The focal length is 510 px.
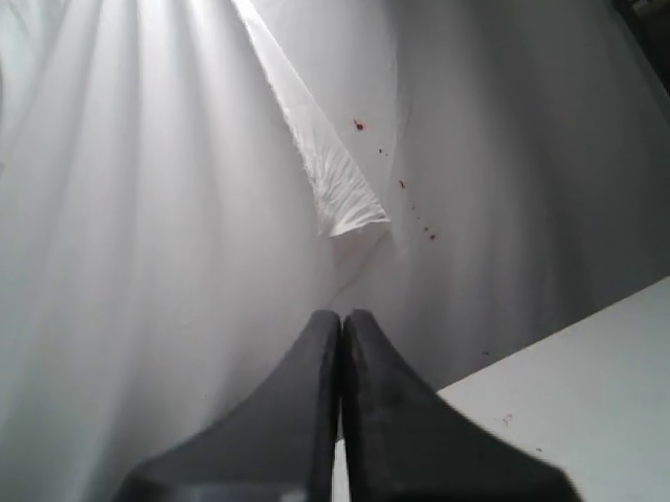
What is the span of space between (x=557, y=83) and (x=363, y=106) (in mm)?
347

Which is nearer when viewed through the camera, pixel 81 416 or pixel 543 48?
pixel 543 48

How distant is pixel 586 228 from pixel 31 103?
3.370ft

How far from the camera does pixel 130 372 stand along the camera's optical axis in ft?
3.257

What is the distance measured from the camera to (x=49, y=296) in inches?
38.21

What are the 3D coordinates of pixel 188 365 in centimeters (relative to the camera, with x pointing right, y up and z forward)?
(-27.8, -26.1, 99.2)

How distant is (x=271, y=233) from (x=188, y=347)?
0.273 metres

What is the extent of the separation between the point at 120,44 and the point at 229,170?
0.283 m

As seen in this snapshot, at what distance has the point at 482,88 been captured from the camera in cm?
92.9

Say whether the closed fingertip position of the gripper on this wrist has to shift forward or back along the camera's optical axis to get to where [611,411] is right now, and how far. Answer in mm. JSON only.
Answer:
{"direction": "forward", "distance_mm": 375}

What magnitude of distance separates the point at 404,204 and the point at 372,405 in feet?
2.933

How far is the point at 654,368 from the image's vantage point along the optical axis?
0.521m

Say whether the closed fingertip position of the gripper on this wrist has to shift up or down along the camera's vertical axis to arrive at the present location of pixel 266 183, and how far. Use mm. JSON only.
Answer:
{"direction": "up", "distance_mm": 117}

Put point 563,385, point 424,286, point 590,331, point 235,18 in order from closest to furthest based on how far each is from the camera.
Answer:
point 563,385, point 590,331, point 235,18, point 424,286

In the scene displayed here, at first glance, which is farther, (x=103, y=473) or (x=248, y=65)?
(x=103, y=473)

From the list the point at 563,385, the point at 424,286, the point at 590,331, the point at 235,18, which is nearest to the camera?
the point at 563,385

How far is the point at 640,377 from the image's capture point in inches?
20.47

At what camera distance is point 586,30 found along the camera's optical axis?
0.917 meters

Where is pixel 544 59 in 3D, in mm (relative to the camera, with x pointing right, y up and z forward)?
(374, 302, 923)

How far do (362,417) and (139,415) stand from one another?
3.472 feet

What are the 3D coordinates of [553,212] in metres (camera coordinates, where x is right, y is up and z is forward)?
(0.404, 0.030, 0.956)

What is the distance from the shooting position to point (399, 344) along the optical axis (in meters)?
0.995

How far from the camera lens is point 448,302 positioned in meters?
0.983

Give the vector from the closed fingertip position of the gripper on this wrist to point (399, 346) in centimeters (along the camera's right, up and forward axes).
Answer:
(12.4, -19.3, 87.5)

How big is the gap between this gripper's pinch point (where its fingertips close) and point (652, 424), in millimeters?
454

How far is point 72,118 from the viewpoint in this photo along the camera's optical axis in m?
0.927

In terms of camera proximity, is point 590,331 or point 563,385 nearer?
point 563,385
